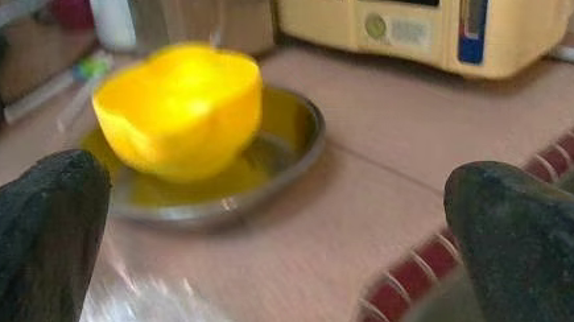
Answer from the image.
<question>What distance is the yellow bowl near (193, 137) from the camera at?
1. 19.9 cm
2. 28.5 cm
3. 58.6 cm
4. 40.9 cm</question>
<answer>2.</answer>
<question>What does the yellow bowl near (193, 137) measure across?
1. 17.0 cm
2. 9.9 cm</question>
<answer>2.</answer>
